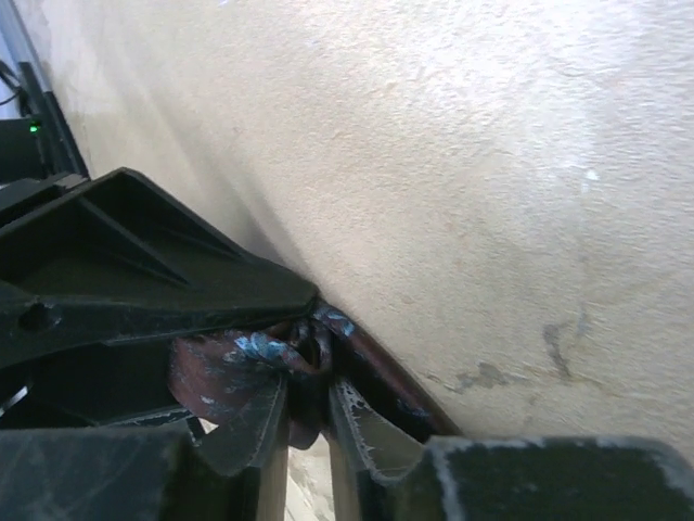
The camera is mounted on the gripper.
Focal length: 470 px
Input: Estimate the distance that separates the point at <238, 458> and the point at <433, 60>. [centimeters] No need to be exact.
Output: ~9 cm
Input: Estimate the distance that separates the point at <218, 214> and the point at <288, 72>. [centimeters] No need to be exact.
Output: ~8 cm
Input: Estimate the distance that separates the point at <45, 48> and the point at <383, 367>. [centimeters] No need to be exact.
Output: ~47 cm
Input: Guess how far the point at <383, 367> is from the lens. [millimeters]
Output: It's 137 mm away.
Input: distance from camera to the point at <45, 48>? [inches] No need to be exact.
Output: Its depth is about 17 in.
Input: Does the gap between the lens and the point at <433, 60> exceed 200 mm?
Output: No
